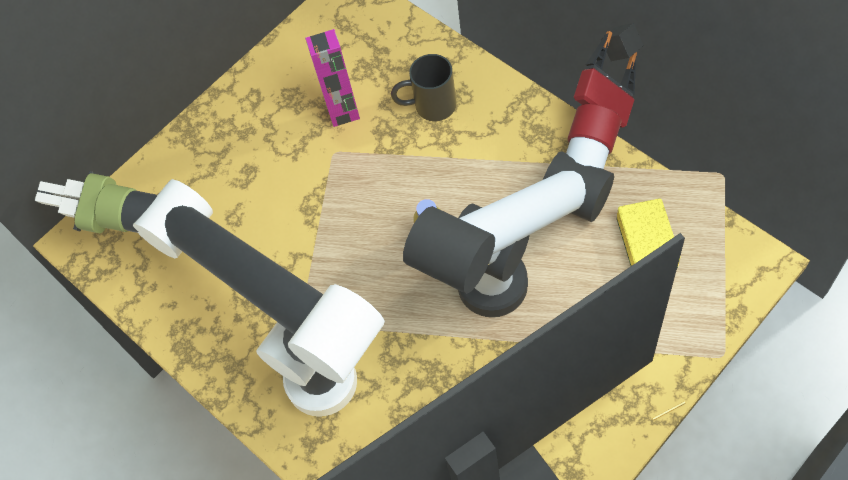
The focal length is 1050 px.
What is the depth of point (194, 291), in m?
1.668
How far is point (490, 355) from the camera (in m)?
1.568
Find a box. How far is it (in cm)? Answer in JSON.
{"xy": [333, 77], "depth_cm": 166.9}
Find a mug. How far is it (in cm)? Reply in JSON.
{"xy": [433, 98], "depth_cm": 171.0}
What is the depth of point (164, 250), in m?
1.586
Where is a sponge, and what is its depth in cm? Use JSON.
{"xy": [643, 228], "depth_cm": 159.7}
